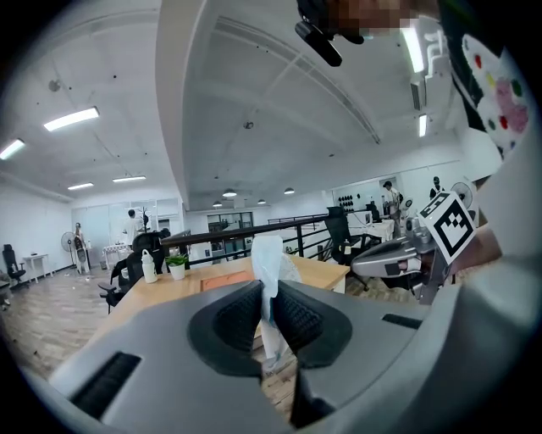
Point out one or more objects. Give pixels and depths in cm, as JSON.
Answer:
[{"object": "small potted plant", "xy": [176, 265], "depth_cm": 71.7}]

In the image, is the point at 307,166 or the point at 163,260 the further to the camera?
the point at 307,166

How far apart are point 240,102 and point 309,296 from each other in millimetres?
3290

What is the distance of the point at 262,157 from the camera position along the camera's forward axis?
4.523 meters

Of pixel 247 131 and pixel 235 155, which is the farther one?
pixel 235 155

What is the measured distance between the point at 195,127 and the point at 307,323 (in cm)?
383.3

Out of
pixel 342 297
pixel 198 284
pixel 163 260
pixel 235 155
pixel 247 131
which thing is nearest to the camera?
pixel 342 297

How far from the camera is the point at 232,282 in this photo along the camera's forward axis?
538mm

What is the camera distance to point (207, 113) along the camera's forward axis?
220.3cm

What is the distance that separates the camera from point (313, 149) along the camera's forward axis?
434.9 centimetres

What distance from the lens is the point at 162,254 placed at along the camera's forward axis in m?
1.026

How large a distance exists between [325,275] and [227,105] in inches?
131.13

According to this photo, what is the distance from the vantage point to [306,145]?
13.337ft

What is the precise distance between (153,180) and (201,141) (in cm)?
275.9

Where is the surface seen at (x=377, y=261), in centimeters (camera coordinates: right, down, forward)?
(16.0, 6.7, 15.1)

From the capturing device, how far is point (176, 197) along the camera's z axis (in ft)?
14.788

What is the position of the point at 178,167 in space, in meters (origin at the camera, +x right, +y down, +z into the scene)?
(-1.666, -0.898, 1.940)

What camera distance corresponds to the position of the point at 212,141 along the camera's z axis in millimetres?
3170
